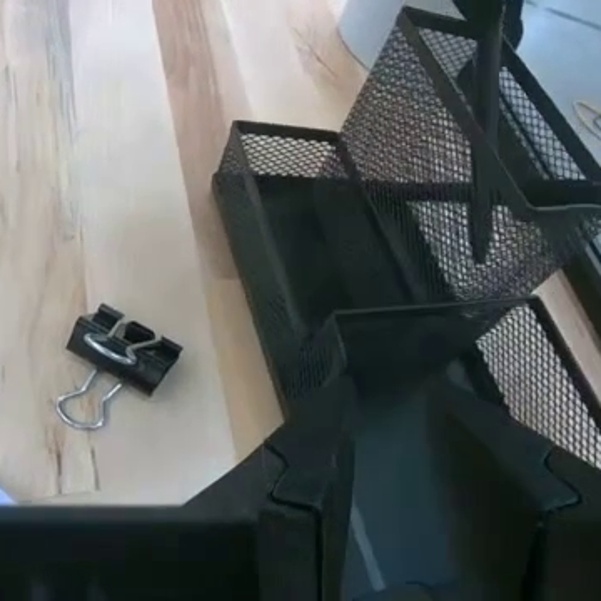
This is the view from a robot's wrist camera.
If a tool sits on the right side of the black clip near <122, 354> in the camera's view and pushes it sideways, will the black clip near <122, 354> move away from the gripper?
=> yes
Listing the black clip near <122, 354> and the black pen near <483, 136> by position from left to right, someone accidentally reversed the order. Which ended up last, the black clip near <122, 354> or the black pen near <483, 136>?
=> the black clip
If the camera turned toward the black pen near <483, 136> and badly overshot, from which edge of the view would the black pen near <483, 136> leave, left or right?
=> left
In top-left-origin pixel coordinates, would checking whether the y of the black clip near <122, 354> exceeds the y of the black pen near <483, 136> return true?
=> yes
